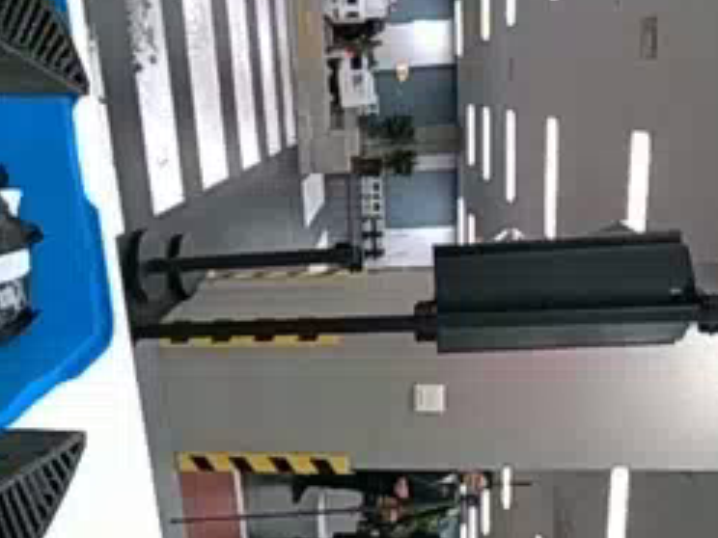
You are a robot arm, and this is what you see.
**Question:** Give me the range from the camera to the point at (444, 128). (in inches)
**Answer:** 481.6

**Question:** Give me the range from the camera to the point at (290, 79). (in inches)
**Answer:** 261.6

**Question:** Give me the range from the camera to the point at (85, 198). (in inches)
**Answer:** 19.2

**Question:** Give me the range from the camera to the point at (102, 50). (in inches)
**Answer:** 89.9

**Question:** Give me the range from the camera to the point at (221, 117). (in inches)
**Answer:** 152.0

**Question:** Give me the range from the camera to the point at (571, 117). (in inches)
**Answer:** 238.0

